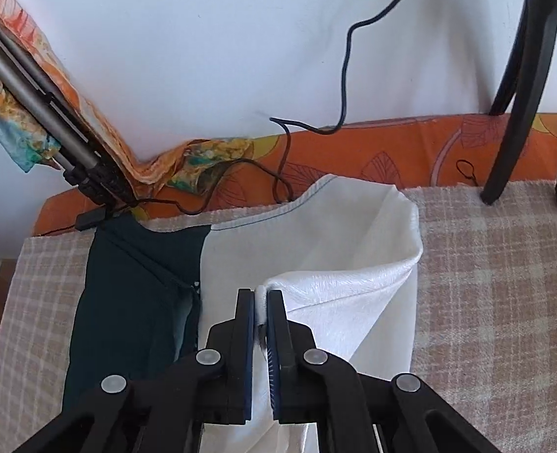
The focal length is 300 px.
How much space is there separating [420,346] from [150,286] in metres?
0.209

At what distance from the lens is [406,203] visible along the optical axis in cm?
19.0

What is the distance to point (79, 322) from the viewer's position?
0.805 feet

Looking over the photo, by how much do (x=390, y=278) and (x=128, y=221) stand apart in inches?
10.01

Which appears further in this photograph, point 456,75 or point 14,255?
point 14,255

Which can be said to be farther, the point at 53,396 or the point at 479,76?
the point at 53,396

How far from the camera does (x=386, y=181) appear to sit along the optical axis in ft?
0.743

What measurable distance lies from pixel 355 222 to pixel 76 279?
0.307m

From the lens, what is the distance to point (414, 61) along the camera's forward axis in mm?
194

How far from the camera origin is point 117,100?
0.245 m

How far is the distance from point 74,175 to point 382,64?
1.050 ft

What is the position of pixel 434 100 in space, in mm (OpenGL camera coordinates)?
(140, 109, -225)

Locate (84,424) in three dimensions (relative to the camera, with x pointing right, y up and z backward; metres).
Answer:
(-0.043, -0.046, -0.047)

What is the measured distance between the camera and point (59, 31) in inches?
6.49

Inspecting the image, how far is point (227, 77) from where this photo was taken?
0.746 ft

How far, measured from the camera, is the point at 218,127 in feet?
0.921

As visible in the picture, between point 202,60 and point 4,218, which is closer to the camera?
point 202,60

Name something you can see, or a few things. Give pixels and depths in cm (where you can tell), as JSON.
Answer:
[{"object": "white garment", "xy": [349, 260], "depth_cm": 19.6}, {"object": "teal garment", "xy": [133, 289], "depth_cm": 23.9}, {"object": "blanket", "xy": [497, 269], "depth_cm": 16.2}, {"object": "colourful scarf", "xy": [23, 132], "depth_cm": 18.5}, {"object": "small black tripod", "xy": [542, 72]}]
